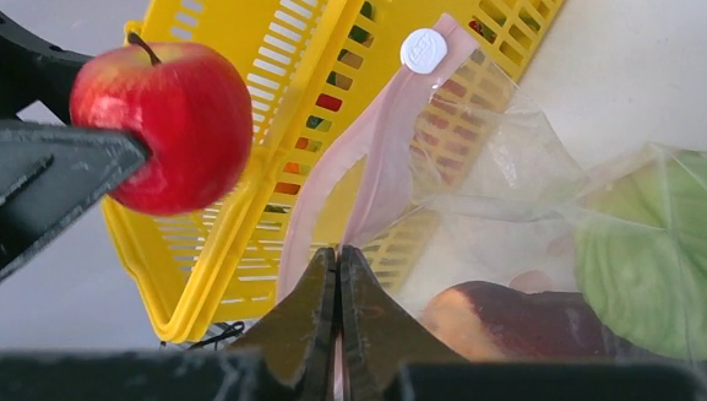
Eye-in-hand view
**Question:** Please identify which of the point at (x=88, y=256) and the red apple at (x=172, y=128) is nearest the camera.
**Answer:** The red apple at (x=172, y=128)

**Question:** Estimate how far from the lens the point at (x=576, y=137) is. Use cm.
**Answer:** ~42.8 centimetres

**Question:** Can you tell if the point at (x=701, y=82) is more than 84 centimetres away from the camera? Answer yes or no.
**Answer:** No

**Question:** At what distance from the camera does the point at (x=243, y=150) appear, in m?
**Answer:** ~0.230 metres

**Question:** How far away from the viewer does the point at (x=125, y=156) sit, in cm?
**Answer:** ~19.5 centimetres

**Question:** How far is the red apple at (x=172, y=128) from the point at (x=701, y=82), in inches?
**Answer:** ~14.4 inches

